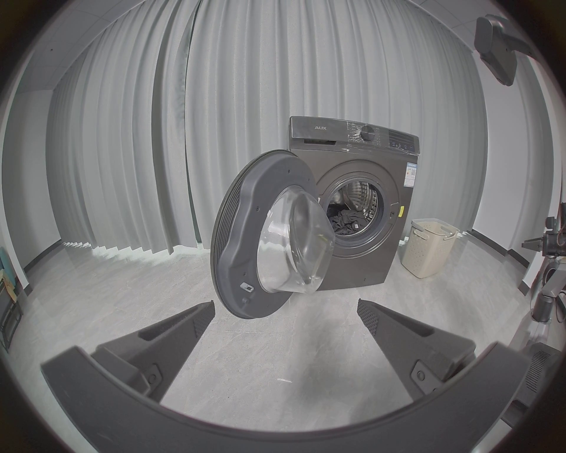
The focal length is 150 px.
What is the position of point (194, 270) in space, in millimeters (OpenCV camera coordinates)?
(-635, 318, 990)

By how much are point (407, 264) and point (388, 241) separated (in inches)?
19.08

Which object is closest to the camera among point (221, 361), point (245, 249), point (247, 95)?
point (245, 249)

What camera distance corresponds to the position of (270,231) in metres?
0.30

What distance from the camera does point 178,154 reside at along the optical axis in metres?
0.89

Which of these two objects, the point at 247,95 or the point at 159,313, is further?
the point at 247,95

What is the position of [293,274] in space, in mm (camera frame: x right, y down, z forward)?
(23, 100, 305)

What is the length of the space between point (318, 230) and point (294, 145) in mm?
342

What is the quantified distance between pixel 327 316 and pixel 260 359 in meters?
0.37

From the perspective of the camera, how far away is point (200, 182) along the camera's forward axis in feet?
3.38

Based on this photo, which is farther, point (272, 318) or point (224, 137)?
point (224, 137)

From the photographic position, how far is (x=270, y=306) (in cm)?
37.8

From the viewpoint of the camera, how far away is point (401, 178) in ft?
1.84

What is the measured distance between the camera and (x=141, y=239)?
0.98 meters

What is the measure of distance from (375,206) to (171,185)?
1.34 meters

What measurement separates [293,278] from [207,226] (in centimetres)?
106.8

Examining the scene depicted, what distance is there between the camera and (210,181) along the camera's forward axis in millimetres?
1050

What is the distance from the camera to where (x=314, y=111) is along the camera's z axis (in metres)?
0.88

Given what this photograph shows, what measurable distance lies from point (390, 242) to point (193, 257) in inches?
53.83

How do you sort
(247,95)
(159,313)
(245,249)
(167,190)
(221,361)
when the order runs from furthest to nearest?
1. (167,190)
2. (247,95)
3. (159,313)
4. (221,361)
5. (245,249)

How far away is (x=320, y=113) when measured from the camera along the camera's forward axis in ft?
2.98

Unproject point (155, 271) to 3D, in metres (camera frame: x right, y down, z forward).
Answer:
(-0.967, 0.345, 0.937)

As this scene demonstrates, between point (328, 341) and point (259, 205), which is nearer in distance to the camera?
point (259, 205)
